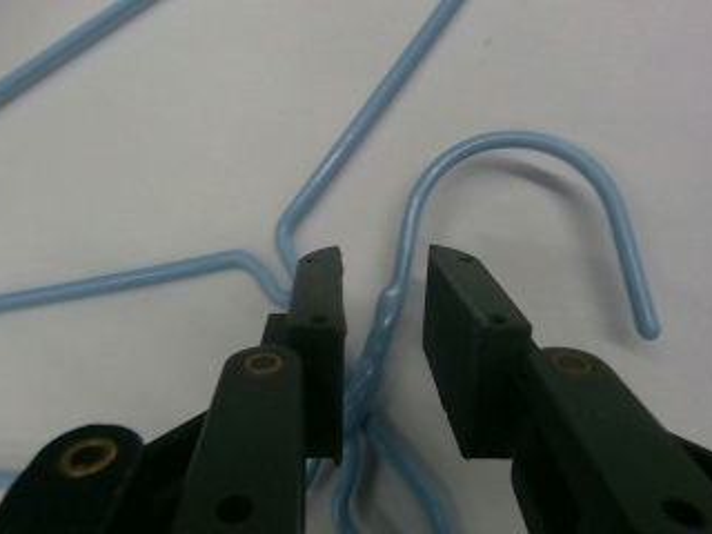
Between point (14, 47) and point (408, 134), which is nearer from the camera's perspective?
point (408, 134)

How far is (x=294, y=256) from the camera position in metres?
0.13

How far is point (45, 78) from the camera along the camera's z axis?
159 millimetres

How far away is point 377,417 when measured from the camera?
0.12 meters

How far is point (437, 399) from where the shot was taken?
0.379ft

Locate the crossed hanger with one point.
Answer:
[70,288]

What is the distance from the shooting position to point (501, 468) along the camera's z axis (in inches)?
4.33

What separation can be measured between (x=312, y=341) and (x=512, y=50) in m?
0.10

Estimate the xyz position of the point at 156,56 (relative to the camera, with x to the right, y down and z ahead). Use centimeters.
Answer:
(-6.4, -6.8, 15.3)

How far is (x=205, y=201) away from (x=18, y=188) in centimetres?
6.7

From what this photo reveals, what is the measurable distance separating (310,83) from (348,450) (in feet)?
0.33

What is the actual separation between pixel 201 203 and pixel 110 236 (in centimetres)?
3.0

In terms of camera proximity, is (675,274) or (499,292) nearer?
(499,292)

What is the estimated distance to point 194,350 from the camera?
0.13 metres

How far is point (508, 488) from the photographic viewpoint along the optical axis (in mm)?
109

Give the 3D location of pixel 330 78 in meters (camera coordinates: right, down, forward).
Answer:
(-0.007, -0.054, 0.140)

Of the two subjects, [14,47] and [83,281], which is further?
[14,47]

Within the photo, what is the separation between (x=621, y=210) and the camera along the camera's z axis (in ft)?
0.38
